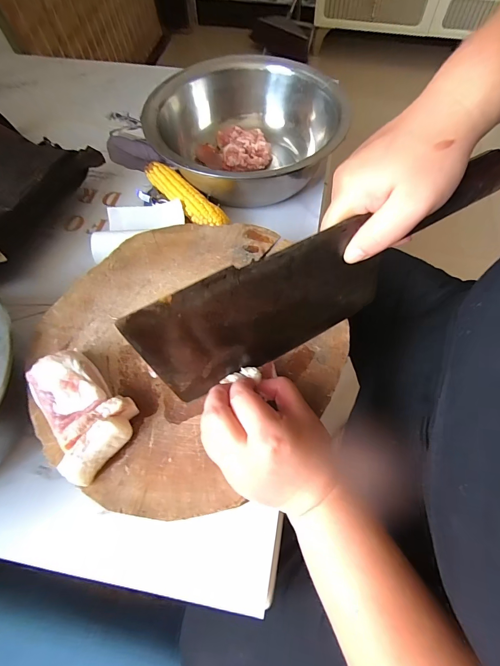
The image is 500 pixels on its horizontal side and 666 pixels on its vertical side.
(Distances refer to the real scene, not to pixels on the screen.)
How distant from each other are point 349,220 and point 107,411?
237 mm

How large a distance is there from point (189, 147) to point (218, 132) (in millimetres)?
117

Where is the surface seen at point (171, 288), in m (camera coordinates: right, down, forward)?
(-0.085, -0.050, 0.365)

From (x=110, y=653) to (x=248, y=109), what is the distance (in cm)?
85.5

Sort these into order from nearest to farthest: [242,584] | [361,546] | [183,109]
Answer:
[361,546], [242,584], [183,109]

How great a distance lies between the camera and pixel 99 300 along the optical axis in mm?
364

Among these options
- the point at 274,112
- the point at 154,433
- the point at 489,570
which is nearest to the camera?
the point at 489,570

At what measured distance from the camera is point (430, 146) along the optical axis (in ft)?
0.597

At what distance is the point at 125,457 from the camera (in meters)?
0.288

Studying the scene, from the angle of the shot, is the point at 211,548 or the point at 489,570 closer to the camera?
the point at 489,570

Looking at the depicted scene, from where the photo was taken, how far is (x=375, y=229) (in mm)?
208

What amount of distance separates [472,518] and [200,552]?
0.297 meters

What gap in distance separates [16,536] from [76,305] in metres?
0.244

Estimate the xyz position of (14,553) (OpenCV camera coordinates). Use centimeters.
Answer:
(-23.1, 21.7, 34.2)

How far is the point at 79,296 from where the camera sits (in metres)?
0.368

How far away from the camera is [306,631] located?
350 mm

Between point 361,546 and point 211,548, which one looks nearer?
point 361,546

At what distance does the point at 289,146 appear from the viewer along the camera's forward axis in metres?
0.597

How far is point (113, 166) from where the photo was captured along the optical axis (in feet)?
1.965

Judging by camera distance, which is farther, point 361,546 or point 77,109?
point 77,109

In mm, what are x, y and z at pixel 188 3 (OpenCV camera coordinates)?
(-383, -2102, 2087)

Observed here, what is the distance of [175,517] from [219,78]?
2.159 ft

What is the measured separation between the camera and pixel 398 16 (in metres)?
1.639
